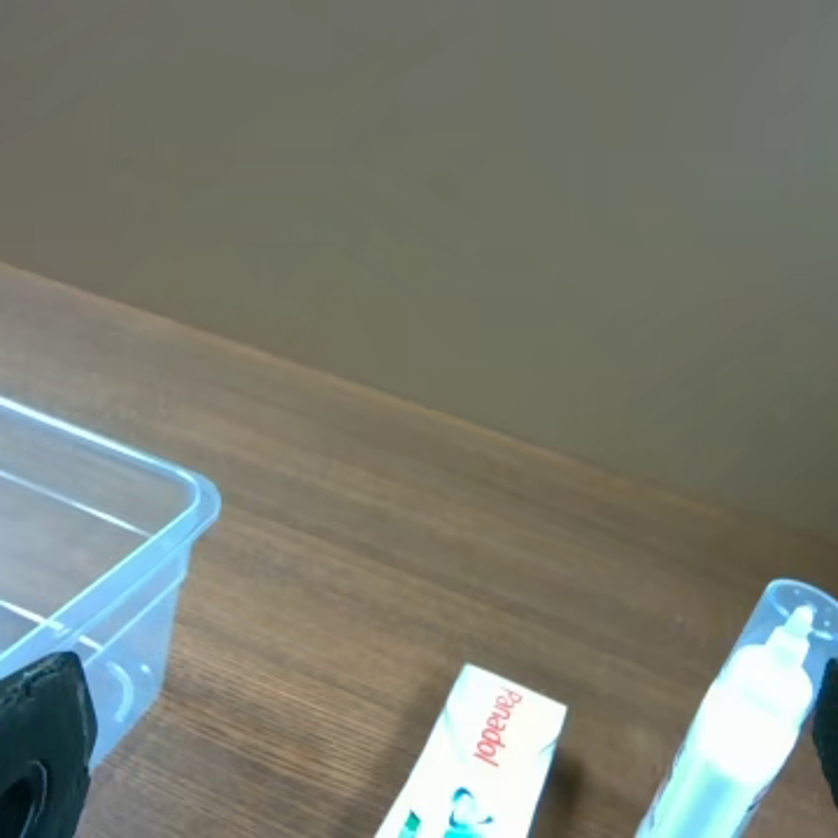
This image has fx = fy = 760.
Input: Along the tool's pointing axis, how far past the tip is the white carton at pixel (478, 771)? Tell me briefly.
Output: 0.137 m forward.
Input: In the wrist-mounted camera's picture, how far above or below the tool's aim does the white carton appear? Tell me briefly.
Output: Offset is 0.176 m down.
